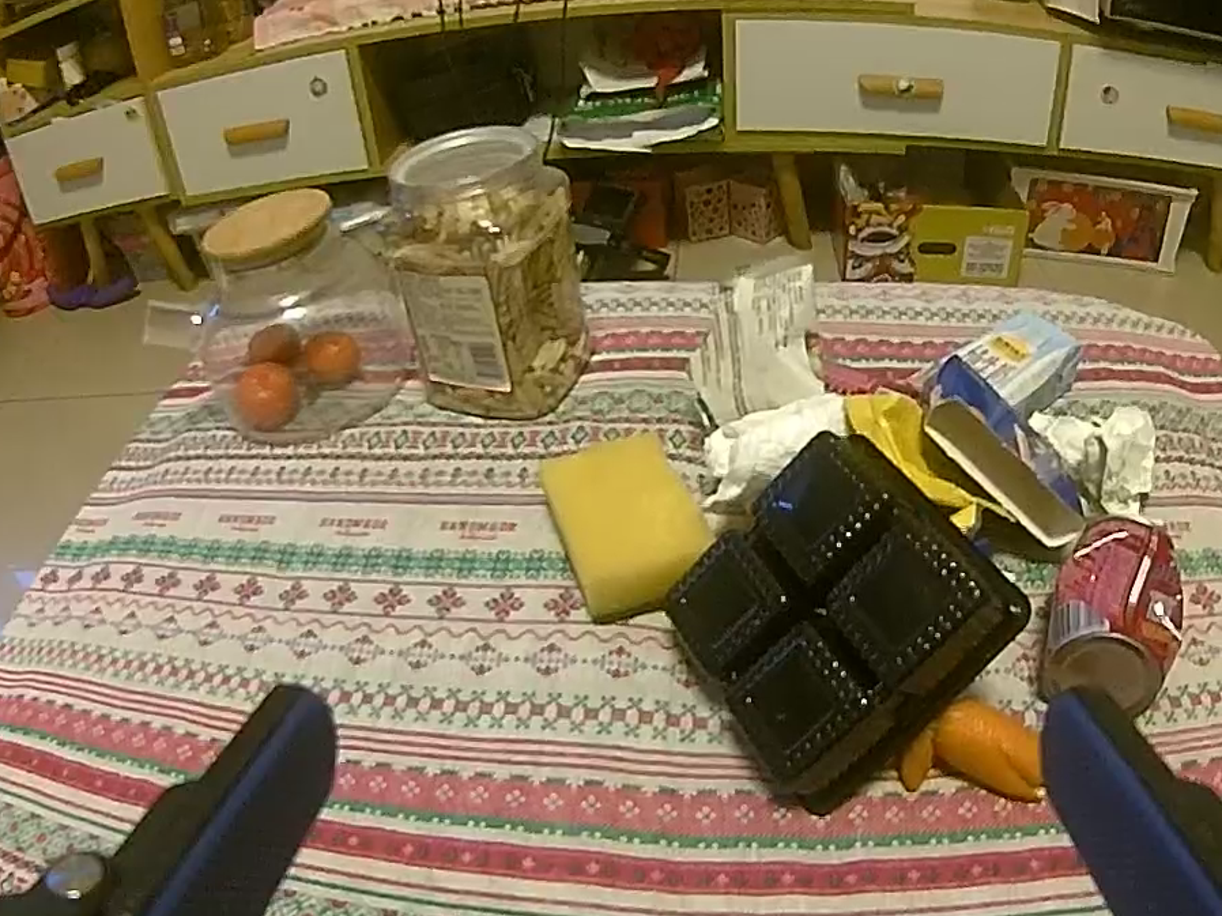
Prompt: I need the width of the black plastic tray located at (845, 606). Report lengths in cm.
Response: 10.5 cm

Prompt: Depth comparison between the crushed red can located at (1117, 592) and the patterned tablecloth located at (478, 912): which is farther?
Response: The crushed red can

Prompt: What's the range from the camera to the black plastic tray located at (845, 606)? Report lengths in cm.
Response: 28.6 cm

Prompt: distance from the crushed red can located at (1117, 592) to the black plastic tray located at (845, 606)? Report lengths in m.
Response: 0.137 m

